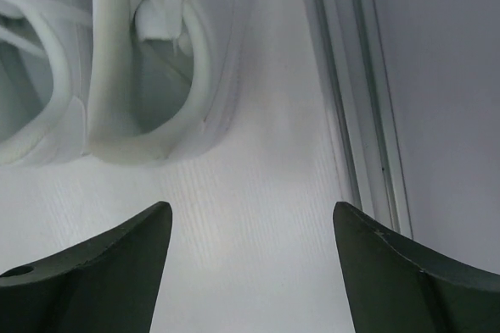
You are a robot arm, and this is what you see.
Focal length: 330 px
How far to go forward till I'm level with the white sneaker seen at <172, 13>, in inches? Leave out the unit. 3.3
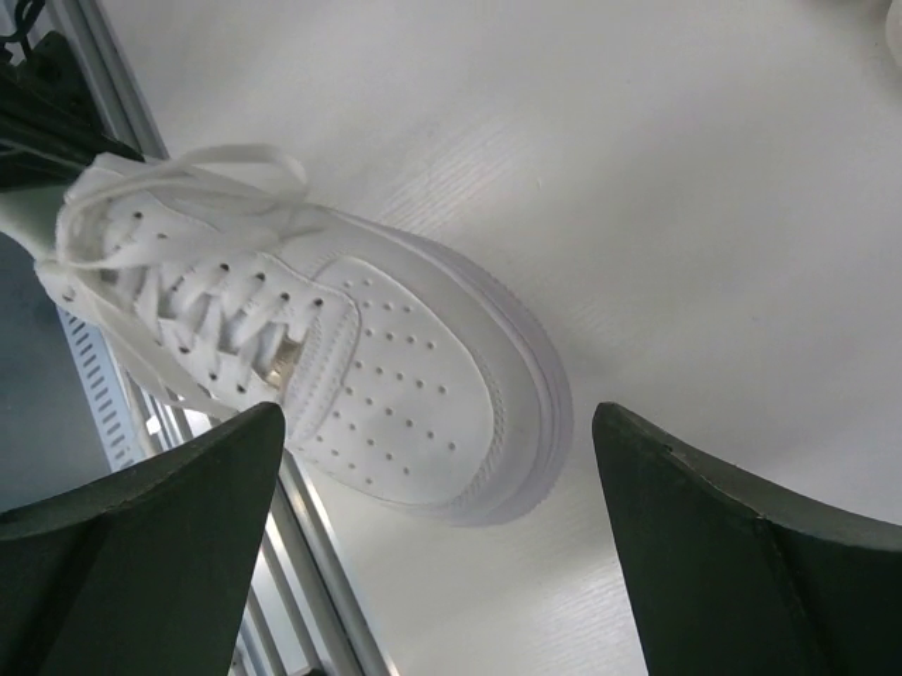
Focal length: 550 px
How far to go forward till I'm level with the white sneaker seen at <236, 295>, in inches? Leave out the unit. 2.3
